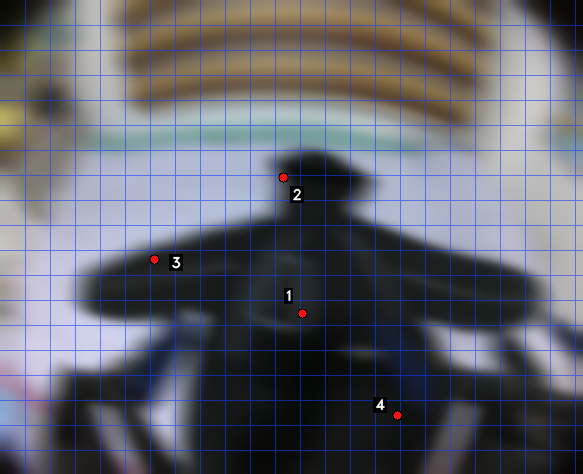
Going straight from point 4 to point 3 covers 68.6 cm.
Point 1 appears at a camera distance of 47.5 cm.
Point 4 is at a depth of 31.8 cm.
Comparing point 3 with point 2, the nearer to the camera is point 3.
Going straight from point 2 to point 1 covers 37.8 cm.
